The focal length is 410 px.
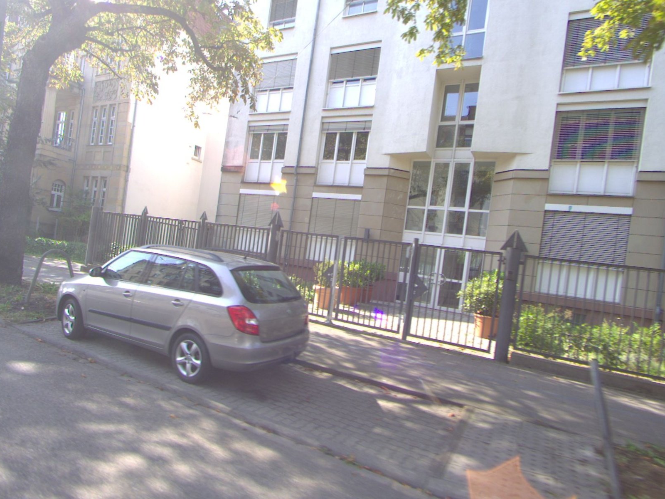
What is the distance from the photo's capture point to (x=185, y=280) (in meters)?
4.92

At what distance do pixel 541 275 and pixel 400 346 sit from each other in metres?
7.23

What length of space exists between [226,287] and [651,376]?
6846 mm

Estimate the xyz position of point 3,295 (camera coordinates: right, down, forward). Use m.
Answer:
(-6.14, 0.83, 7.34)

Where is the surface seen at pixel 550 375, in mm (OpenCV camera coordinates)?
(3657, 2047, 7055)

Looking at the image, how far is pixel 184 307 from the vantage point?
4736 millimetres

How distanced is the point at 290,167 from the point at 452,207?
263 inches

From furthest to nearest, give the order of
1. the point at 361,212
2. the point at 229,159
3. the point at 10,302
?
the point at 229,159 → the point at 361,212 → the point at 10,302

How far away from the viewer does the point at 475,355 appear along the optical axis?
792 cm

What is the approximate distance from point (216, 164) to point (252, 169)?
9753 millimetres

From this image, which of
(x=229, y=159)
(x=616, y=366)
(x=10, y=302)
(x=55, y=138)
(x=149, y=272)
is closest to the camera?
(x=149, y=272)

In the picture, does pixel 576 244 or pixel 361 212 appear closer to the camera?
pixel 576 244

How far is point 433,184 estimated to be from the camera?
16345mm

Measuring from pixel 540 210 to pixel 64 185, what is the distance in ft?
82.0

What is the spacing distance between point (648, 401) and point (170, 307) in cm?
699

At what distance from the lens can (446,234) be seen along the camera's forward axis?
48.2ft

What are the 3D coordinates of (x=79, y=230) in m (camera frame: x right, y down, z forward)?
(-13.74, -1.00, 21.62)

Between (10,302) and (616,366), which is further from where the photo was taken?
(616,366)

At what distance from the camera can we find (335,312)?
11.1 m

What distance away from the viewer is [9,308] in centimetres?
670

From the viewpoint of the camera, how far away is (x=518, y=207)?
13.2 m

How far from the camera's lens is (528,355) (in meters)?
7.58
